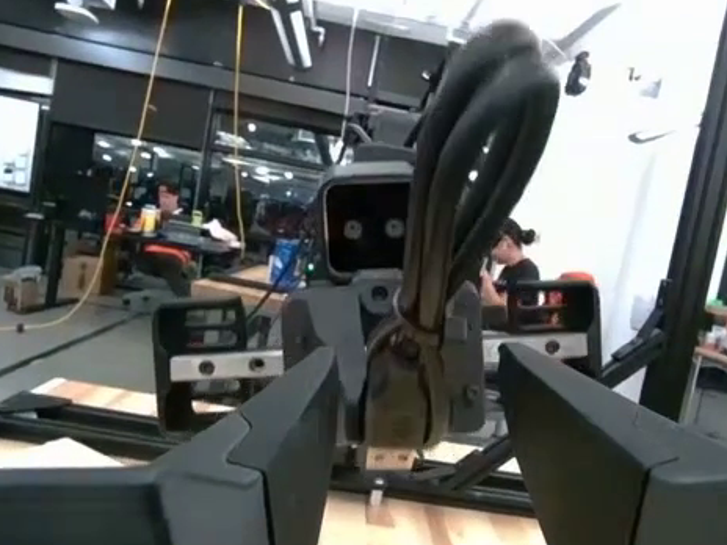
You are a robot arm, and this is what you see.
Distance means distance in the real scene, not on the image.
Input: Pixel <674, 522> from pixel <41, 173>, distance? Tell me briefly.
Output: It comes to 4.94 metres.
Input: Can you tell how far pixel <553, 506> is from the camera? Tell me briefly.
Output: 0.08 metres from the camera.
Input: Let me know the depth of pixel <569, 259>. Tell me briefly.
Output: Depth: 3.89 metres.
